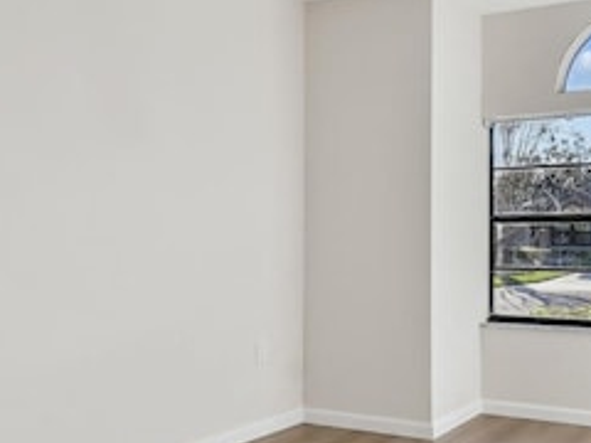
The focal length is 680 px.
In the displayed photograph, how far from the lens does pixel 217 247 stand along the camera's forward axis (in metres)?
4.00

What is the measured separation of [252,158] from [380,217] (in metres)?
0.82

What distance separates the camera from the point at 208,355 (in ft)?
12.9

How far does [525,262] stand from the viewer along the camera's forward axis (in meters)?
4.42

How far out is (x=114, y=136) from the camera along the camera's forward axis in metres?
3.54

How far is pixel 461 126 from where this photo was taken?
4283 millimetres

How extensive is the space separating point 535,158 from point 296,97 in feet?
5.31

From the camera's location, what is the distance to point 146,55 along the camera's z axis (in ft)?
12.0

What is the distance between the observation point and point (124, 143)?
3.57m

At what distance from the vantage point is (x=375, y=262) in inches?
164

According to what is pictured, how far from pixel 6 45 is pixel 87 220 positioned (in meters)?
0.78

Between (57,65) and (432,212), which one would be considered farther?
(432,212)

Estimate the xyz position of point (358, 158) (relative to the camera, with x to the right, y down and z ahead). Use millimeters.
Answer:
(419, -390, 4285)

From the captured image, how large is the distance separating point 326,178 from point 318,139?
0.26m

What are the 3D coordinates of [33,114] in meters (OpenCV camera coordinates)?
(-1.03, -0.44, 3.25)

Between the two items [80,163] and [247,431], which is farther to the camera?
[247,431]

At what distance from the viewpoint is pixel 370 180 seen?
422cm

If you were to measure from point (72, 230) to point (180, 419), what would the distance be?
1.14 m

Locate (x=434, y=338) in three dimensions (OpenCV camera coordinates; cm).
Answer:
(83, 69, 393)

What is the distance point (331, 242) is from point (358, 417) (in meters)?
1.10

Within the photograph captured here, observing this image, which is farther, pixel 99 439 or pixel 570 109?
pixel 570 109
